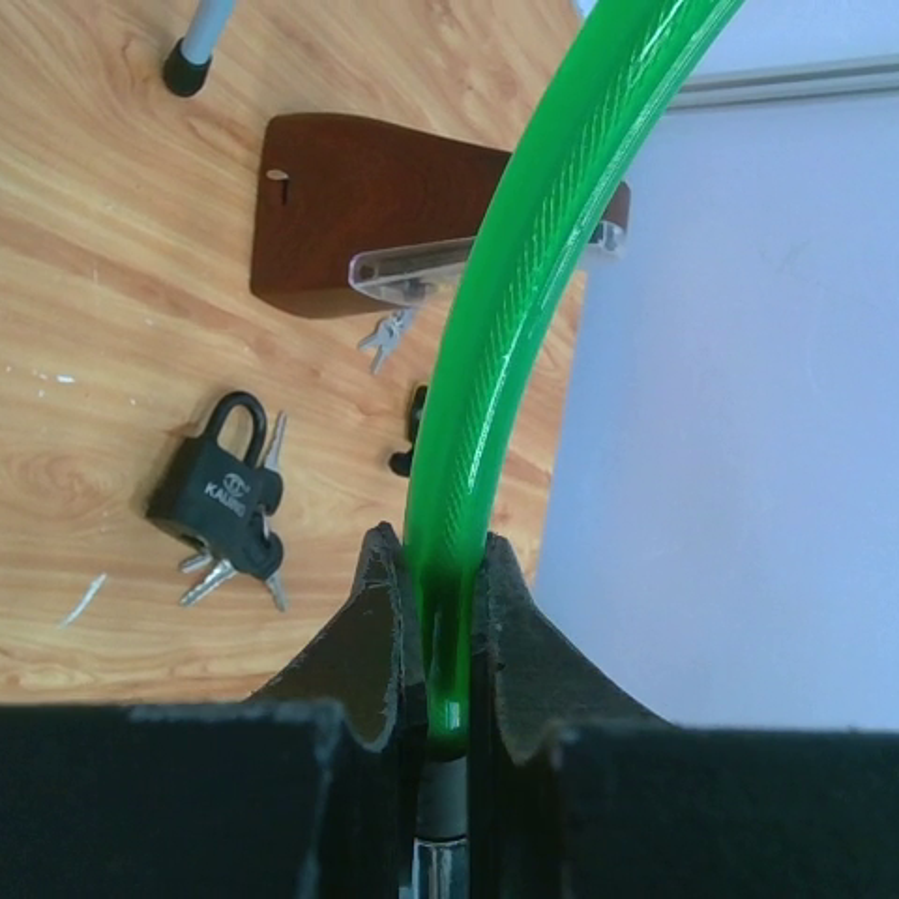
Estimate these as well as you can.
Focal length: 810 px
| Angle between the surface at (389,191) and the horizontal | 83° |
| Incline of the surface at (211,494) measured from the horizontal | 9° |
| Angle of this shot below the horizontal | 30° |
